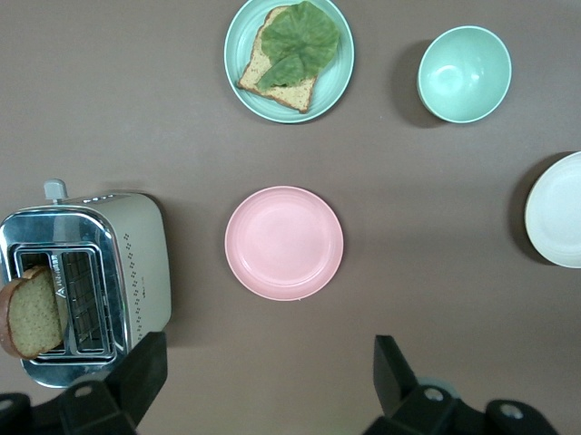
How far does the hand need to go straight ahead to be even with the pink plate seen at (x=283, y=233)? 44.5 centimeters
